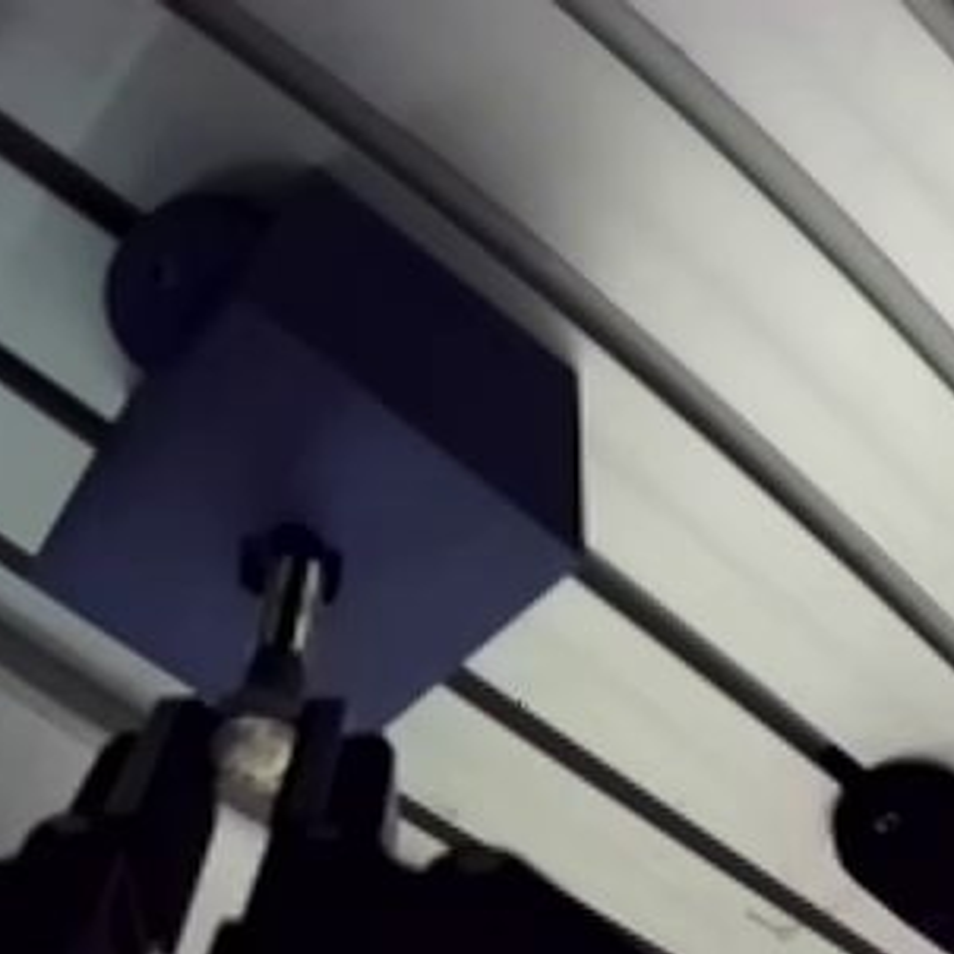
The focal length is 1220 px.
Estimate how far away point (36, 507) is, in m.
0.29
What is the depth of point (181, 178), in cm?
23.9
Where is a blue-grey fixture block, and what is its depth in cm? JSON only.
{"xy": [361, 409], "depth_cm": 19.4}
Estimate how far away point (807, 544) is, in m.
0.29
